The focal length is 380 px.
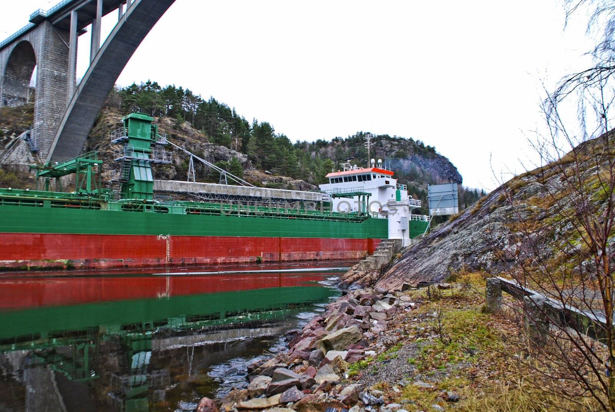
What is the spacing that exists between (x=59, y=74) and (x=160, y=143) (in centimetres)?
1663

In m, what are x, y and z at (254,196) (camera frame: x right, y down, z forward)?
(-4.79, -0.84, 34.41)

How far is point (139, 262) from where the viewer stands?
70.9 ft

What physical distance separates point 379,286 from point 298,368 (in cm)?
727

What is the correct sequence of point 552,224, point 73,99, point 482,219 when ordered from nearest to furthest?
1. point 552,224
2. point 482,219
3. point 73,99

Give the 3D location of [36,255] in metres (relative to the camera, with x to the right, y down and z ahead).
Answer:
(-13.41, 2.45, 18.78)

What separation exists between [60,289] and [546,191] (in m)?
15.3

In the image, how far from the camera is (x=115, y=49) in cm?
2864

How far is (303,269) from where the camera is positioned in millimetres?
24734

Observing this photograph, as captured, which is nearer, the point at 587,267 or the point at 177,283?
the point at 587,267

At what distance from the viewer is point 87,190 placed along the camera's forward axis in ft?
70.8

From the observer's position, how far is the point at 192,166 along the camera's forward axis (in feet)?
130

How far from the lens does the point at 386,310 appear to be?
7445mm

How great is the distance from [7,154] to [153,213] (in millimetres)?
20081

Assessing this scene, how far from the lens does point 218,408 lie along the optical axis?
4523 millimetres

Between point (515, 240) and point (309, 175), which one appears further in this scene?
point (309, 175)

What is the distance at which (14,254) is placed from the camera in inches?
719

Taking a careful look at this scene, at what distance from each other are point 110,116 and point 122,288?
35177mm

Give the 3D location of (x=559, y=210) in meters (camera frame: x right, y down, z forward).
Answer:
(1.66, 0.03, 2.51)

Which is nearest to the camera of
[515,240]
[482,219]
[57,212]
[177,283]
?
[515,240]

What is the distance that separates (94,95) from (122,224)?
1496cm

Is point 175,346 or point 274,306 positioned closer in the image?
point 175,346

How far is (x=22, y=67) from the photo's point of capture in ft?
132
